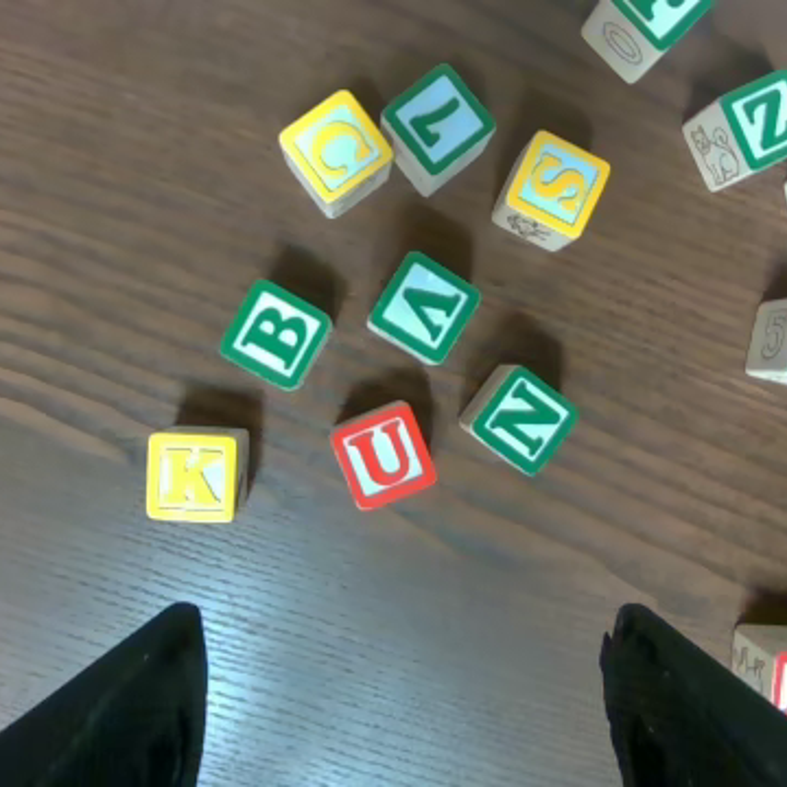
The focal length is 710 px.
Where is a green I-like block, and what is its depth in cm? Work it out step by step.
Location: (438, 123)
Endpoints: (404, 90), (465, 167)
Span in pixels = sqrt((465 - 404)^2 + (167 - 90)^2) = 98 px
Real span ≈ 3.4 cm
Depth = focal length * real span / span in pixels = 710 * 3.4 / 98 = 24.6 cm
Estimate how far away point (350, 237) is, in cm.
27.6
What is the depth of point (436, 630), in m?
0.283
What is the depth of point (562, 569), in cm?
28.6
